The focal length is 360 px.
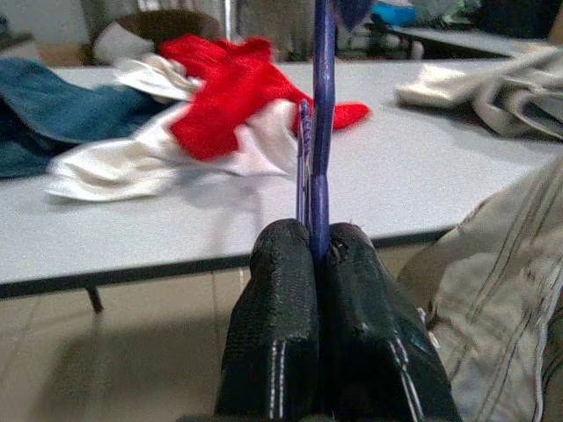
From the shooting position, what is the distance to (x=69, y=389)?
2.754ft

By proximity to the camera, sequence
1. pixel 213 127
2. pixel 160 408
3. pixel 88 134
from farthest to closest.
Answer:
pixel 160 408
pixel 88 134
pixel 213 127

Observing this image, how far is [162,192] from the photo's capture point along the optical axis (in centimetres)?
32.6

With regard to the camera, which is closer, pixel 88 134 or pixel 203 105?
pixel 203 105

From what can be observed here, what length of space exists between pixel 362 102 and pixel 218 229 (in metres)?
0.392

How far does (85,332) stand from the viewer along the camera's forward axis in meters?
0.938

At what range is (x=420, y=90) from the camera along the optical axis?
535mm

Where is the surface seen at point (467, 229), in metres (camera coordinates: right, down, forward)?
(0.137, 0.011, 0.263)

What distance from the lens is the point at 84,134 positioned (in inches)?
15.46

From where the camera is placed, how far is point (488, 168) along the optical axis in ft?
1.262

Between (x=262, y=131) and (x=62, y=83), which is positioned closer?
(x=262, y=131)

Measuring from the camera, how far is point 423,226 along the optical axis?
0.287 m

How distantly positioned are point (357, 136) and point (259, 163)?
0.160 metres

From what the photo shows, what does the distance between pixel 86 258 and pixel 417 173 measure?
0.311 metres

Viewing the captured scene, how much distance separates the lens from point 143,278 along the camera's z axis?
0.249 meters

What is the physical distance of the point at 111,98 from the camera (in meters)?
0.439

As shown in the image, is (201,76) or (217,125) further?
(201,76)

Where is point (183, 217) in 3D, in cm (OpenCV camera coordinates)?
(-8.2, 0.3, 29.6)

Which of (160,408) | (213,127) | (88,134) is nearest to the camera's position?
(213,127)

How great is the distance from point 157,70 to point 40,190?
0.839 ft

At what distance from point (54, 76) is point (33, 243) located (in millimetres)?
320

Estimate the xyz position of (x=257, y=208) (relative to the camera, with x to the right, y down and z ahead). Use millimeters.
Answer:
(-22, -4, 307)

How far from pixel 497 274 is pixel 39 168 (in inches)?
15.86
